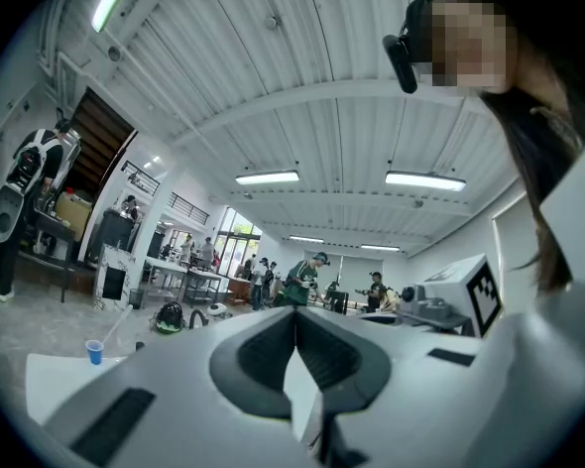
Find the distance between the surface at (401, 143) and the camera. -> I'd say 143 centimetres.
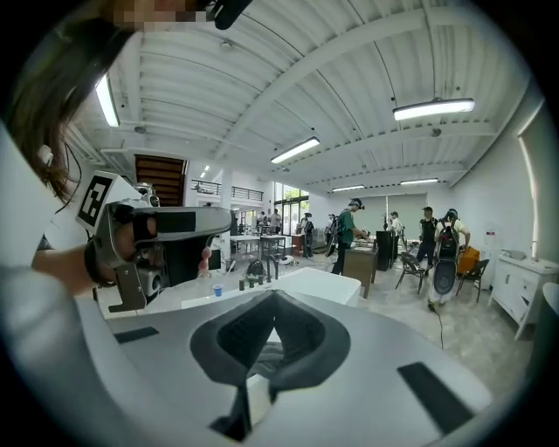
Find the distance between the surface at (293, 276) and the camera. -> I'd say 142 centimetres.
